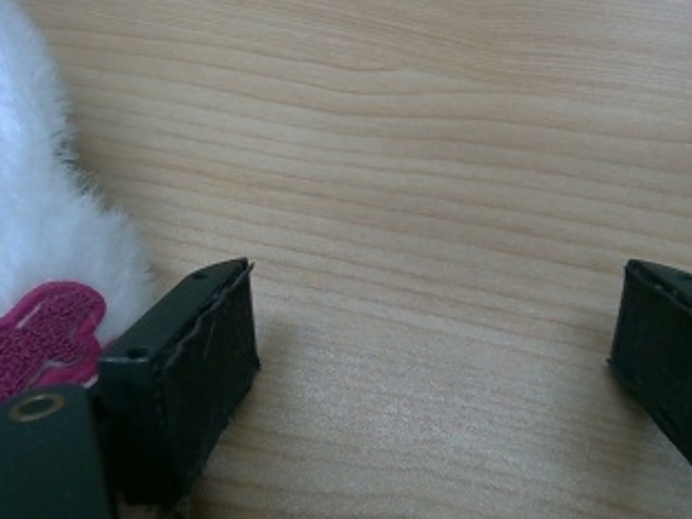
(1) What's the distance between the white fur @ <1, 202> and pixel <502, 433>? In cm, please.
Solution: 13 cm
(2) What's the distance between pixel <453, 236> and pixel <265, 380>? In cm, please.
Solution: 6 cm
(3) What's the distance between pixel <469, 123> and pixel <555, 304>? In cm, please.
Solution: 7 cm
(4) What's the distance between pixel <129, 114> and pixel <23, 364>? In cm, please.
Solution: 9 cm
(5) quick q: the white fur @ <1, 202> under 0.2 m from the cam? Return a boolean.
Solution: true
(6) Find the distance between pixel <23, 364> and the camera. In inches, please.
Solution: 4 in
